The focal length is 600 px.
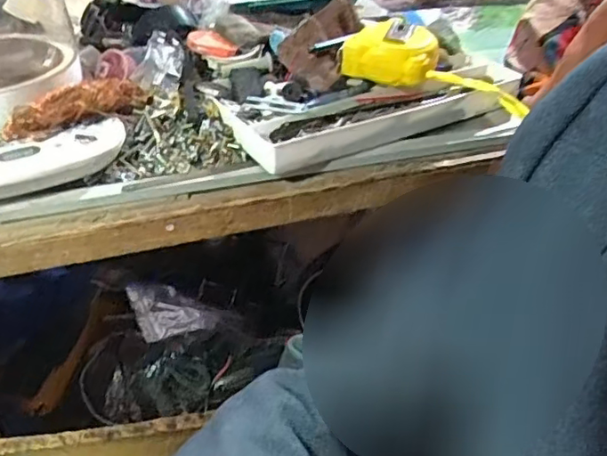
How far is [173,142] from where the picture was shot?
1.673 ft

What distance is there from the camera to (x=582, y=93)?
0.848 feet

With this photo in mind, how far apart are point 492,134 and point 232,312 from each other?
15.88 inches

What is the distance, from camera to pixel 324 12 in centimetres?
57.8

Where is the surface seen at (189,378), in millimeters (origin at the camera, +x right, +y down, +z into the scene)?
(-142, 186, 743)

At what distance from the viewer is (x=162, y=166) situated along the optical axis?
0.49 m

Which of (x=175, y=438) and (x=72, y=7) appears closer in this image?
(x=175, y=438)

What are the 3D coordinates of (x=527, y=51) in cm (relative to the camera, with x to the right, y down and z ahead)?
(38.0, -30.0, 101.8)

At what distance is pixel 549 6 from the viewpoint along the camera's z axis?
1.02 m

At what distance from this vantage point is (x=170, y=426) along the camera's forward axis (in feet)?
1.47

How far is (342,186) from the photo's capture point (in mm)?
494

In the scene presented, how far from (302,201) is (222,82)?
0.15 metres

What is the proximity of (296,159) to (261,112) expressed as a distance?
0.06 m

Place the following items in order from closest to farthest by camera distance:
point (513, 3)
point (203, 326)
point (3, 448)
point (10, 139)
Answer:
point (3, 448) → point (10, 139) → point (203, 326) → point (513, 3)

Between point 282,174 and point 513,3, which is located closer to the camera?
point 282,174

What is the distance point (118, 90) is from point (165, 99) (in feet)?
0.13

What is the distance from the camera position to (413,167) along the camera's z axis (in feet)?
1.67

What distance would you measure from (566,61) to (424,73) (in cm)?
47.0

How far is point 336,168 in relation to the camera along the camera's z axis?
1.651 feet

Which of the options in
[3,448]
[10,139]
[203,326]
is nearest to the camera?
[3,448]

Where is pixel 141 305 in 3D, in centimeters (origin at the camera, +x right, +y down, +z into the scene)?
(-20.5, 9.9, 76.2)

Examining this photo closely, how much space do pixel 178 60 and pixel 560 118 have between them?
15.23 inches

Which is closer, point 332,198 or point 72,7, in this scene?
point 332,198
